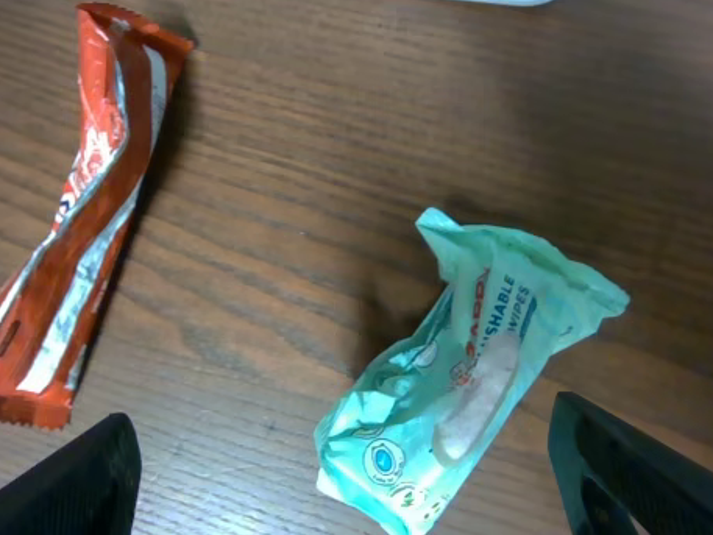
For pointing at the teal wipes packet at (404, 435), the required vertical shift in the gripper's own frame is down.
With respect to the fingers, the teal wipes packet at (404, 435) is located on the right.
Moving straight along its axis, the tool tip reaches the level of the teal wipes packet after 2 in.
